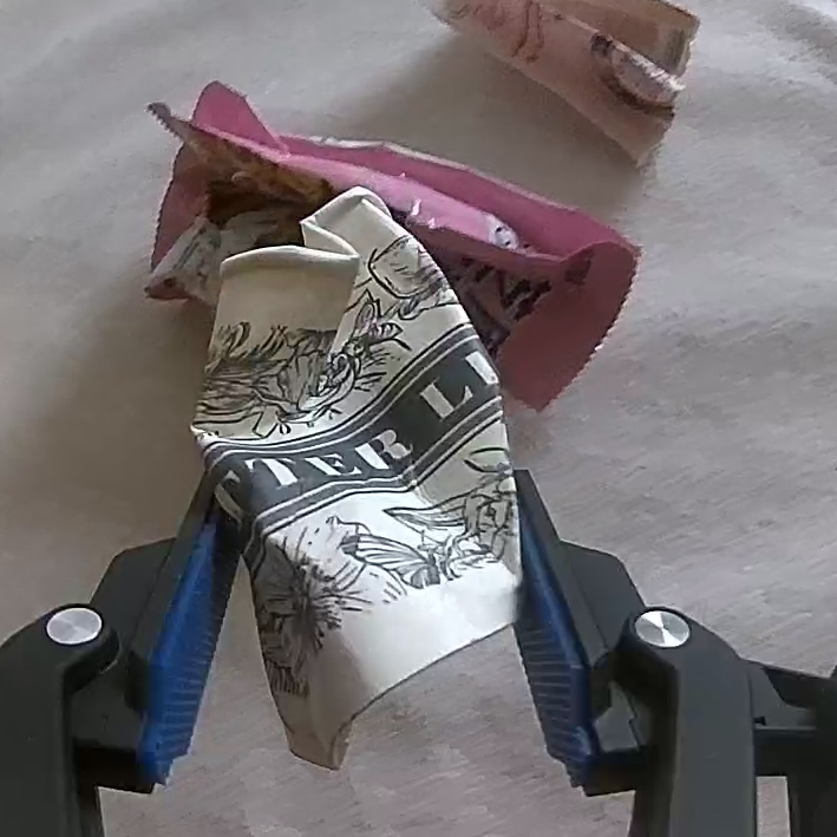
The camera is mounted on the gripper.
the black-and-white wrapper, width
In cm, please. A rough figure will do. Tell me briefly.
For the black-and-white wrapper, the width is 4 centimeters.
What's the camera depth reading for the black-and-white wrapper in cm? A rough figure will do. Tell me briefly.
The range from the camera to the black-and-white wrapper is 11 centimeters.
